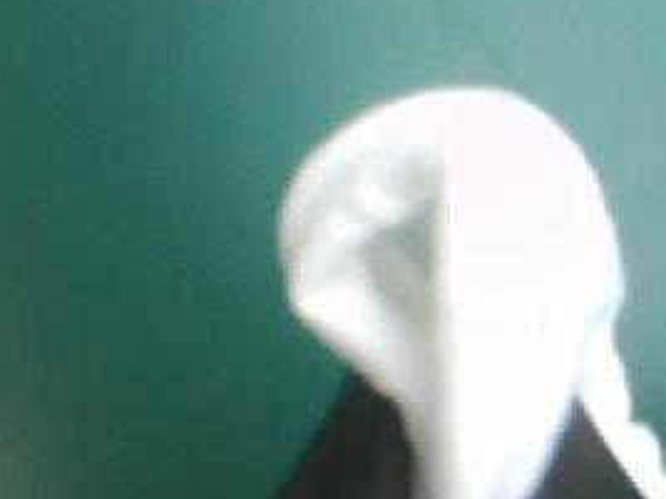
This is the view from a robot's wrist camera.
<question>When you look at this picture and think about how far things are from the camera, which would you say is nearer, point (393, 366) or point (259, 80)?</question>
<answer>point (393, 366)</answer>
<question>What distance is point (222, 160) from the camera at in cm? A rough figure will do.</question>
<answer>29</answer>
<question>What's the range from the camera to point (339, 371) in cm? A rough figure will do.</question>
<answer>29</answer>
<question>So how far away from us is point (659, 83) in this picture in cm? A rough figure will do.</question>
<answer>28</answer>
<question>What's the spatial distance between point (339, 371) and point (393, 366) in cm? A rough figure will do.</question>
<answer>18</answer>
<question>How far into the scene is point (95, 150), counting from the camera in cm? A rough figure will do.</question>
<answer>29</answer>
<question>Give me the depth of point (110, 112). Answer in cm. A rough figure will do.</question>
<answer>29</answer>
